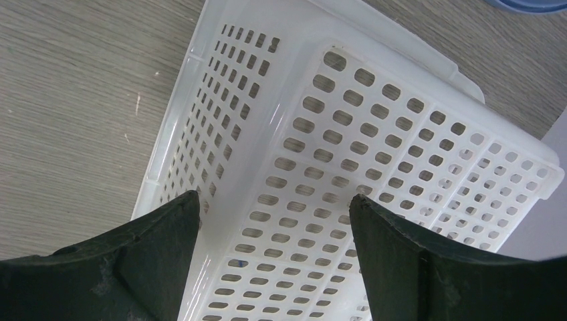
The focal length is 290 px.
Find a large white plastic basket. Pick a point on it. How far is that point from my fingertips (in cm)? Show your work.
Where the fingertips would meet: pixel (274, 199), depth ≈ 14.9 cm
Large white plastic basket: pixel (323, 112), depth ≈ 11.7 cm
Forward = object depth − fingertip depth = 11.7 − 14.9 = -3.2 cm
Right of the fingertips ≈ 2.1 cm
Down from the fingertips ≈ -3.9 cm
Distance = √(forward² + right² + down²) = √((-3.2)² + 2.1² + (-3.9)²) = 5.5 cm
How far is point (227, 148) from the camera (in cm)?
13.3
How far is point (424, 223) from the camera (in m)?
0.16
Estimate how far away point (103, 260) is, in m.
0.07
